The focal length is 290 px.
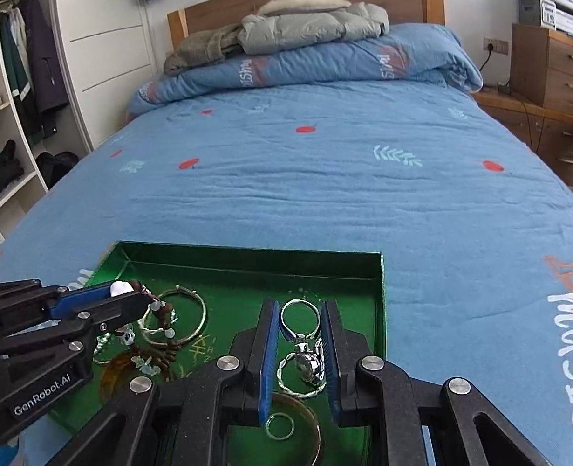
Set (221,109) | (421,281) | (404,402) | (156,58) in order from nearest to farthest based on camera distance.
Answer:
(404,402) < (421,281) < (221,109) < (156,58)

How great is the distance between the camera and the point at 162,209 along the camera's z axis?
417mm

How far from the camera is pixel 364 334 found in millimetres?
216

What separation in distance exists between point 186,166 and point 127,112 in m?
1.02

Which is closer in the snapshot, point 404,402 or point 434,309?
point 404,402

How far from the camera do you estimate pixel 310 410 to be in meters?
0.17

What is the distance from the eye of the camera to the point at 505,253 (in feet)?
0.82

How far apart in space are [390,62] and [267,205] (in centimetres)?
89.2

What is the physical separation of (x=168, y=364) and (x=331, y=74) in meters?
1.07

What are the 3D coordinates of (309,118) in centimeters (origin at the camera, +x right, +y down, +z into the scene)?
(5.3, -27.9, 66.0)

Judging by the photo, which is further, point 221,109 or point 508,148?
point 221,109

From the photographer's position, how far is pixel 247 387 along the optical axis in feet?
0.22

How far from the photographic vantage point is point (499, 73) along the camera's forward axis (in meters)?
1.14

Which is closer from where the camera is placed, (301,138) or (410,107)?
(301,138)

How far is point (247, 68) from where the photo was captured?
1.01 metres

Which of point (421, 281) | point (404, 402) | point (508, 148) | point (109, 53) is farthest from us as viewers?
point (109, 53)

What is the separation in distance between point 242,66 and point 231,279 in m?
1.03

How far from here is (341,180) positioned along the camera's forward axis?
16.33 inches

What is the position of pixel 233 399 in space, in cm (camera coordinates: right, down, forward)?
(-1.4, 4.2, 6.4)

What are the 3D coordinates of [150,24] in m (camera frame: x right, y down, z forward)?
(-0.927, -1.378, 1.385)

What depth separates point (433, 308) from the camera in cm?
22.4

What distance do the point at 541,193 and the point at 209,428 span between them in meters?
0.52

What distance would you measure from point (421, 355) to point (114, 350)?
0.915 ft
